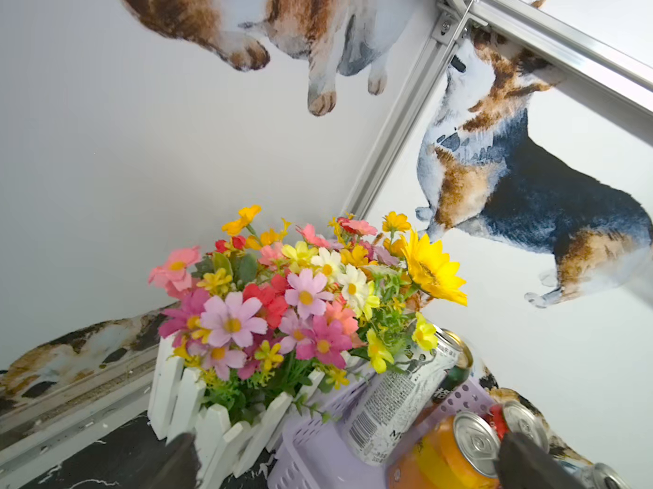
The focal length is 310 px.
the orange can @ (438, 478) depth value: 11.0 inches
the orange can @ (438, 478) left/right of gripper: Right
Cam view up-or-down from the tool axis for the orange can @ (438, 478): Down
